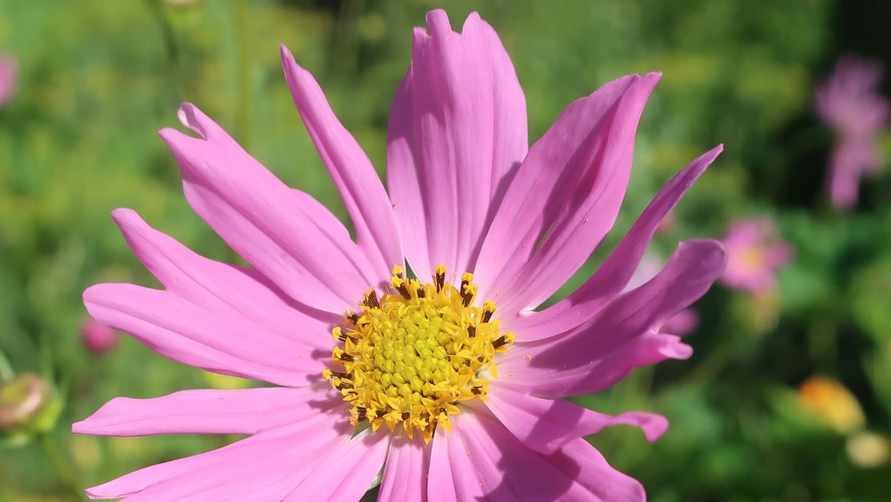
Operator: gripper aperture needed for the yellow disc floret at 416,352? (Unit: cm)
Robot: 2.0
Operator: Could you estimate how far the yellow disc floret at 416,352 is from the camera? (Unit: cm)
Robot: 16.8
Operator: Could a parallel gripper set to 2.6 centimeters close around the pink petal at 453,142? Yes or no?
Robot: Yes
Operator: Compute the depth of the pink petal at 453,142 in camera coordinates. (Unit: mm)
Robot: 160
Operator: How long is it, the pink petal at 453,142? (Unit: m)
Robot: 0.028
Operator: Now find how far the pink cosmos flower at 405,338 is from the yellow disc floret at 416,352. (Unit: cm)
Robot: 0.2
